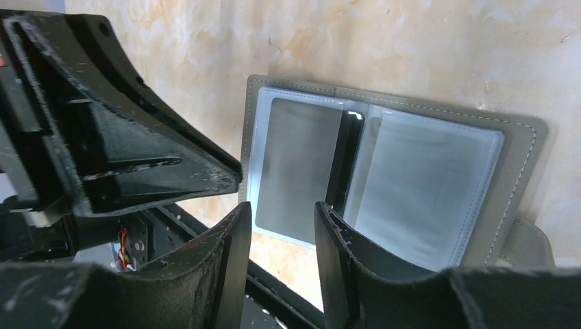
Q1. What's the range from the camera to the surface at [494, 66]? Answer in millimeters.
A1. 127 mm

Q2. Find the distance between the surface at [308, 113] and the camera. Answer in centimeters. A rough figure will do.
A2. 17 cm

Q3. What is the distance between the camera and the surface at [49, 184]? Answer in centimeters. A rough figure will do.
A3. 15 cm

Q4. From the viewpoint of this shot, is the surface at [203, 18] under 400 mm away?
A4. yes

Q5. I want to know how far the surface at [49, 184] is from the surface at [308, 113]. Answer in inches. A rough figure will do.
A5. 5 in

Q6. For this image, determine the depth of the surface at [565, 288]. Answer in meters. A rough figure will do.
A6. 0.03 m

